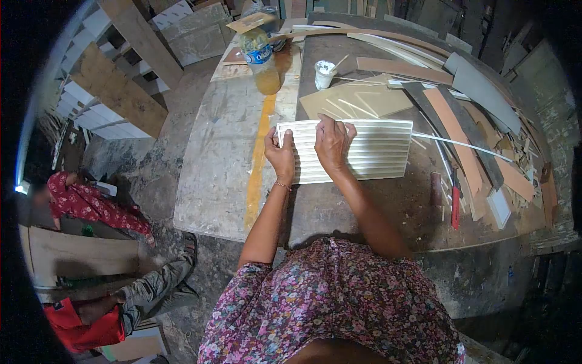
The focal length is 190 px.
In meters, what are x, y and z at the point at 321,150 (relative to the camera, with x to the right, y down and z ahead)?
(0.042, -0.077, 0.375)

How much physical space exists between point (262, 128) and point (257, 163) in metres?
0.130

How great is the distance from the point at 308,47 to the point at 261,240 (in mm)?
776

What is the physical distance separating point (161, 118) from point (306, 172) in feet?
7.194

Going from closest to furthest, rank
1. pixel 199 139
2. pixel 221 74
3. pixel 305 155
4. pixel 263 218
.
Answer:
pixel 263 218 → pixel 305 155 → pixel 199 139 → pixel 221 74

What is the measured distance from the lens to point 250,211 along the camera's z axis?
55.3 centimetres

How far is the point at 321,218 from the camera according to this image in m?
0.481

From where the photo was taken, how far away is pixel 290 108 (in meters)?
0.623

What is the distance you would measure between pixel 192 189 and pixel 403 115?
2.590 ft

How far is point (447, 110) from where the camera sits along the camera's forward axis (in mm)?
473

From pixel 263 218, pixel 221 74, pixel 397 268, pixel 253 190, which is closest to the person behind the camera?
pixel 397 268

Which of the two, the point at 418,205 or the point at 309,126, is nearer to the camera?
the point at 309,126

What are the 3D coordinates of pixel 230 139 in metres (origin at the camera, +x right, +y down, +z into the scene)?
(-0.252, -0.173, 0.615)

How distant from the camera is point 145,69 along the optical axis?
1.258m

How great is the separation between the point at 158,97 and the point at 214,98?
1885 millimetres

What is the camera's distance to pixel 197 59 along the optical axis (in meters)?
1.928

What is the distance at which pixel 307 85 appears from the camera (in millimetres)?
580

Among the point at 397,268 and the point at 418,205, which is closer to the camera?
the point at 397,268

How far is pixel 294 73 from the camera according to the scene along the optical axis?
25.60 inches

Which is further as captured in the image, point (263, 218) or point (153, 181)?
point (153, 181)

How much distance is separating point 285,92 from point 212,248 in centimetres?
133.6

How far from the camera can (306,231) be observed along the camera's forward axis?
0.480 metres

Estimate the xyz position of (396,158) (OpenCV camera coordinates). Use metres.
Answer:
(0.255, -0.081, 0.448)
